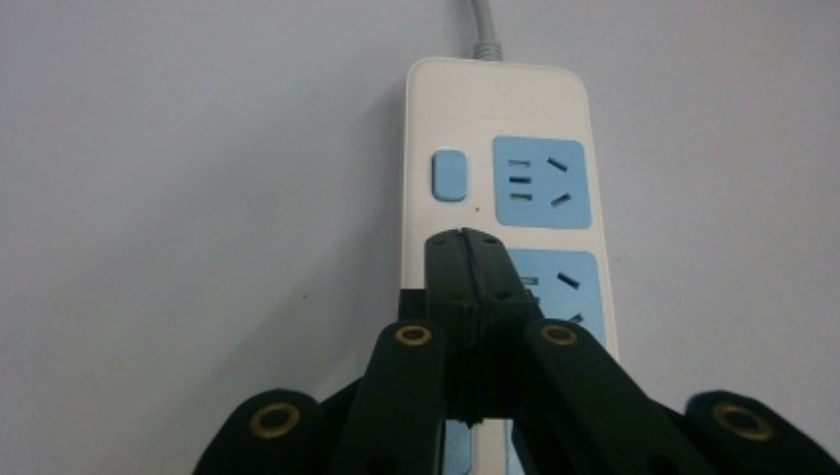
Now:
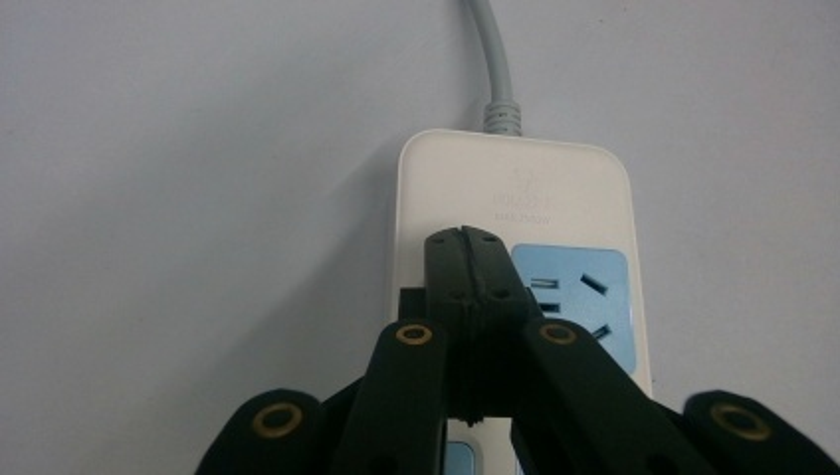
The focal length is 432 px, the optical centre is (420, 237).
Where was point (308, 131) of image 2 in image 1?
[336, 72]
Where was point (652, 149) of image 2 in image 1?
[616, 81]
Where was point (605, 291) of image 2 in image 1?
[566, 169]
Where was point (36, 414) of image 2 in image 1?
[148, 271]
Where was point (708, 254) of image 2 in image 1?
[664, 162]
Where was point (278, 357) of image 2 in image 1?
[319, 234]
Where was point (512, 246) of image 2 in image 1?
[491, 140]
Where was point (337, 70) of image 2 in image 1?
[358, 27]
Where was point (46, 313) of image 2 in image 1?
[151, 203]
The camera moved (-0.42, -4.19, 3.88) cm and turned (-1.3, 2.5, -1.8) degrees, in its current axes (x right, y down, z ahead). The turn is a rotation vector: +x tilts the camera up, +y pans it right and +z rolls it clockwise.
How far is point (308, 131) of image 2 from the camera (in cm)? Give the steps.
In image 1: (336, 72)
Lens distortion: small
Corrected for the turn = (336, 72) rotated by (1.3, -2.5, 1.8) degrees = (321, 56)
Shift in y = 56 - 131 = -75 px
Pixels from centre = 56 - 237 = -181 px
Depth = (focal length · move down - pixels from centre · move ahead) / shift = (432 · (-4.19) - (-181) · 3.88) / (-75) = (-1810.08 - (-702.28)) / (-75) = -1107.8 / (-75) = 14.8 cm
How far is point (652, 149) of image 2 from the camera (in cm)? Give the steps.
In image 1: (616, 81)
Lens distortion: small
Corrected for the turn = (616, 81) rotated by (1.3, -2.5, 1.8) degrees = (600, 79)
Shift in y = 79 - 149 = -70 px
Pixels from centre = 79 - 237 = -158 px
Depth = (focal length · move down - pixels from centre · move ahead) / shift = (432 · (-4.19) - (-158) · 3.88) / (-70) = (-1810.08 - (-613.04)) / (-70) = -1197.04 / (-70) = 17.1 cm
